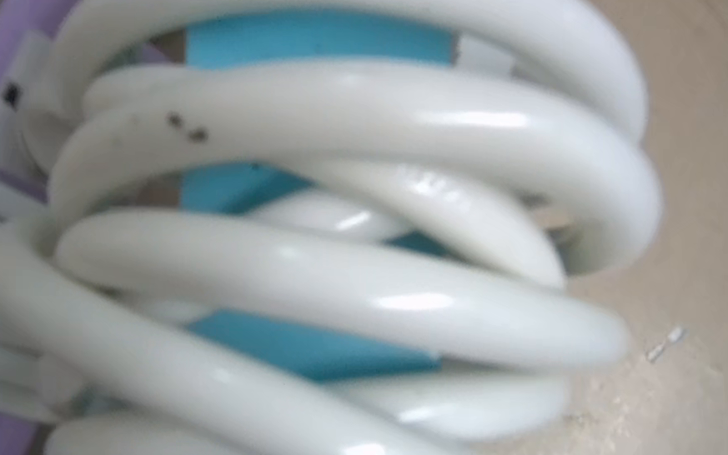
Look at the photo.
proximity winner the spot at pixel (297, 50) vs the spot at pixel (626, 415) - the spot at pixel (297, 50)
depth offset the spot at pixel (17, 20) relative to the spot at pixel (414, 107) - 7cm
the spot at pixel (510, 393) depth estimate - 7cm
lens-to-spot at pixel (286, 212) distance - 6cm
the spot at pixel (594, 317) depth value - 6cm
